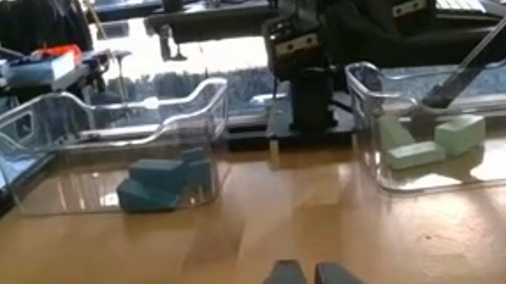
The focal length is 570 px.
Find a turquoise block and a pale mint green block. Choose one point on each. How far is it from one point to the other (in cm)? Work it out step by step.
Turquoise block: pixel (139, 197), depth ≈ 61.0 cm
Pale mint green block: pixel (459, 134), depth ≈ 63.3 cm
Offset in the image plane ≈ 35.8 cm
Depth offset = 63.3 − 61.0 = 2.3 cm
Straight-line distance = √(offset in the image plane² + depth offset²) = √(35.8² + 2.3²) = 35.9 cm
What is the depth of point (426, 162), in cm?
63.4
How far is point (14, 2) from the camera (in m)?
2.260
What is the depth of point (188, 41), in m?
1.095
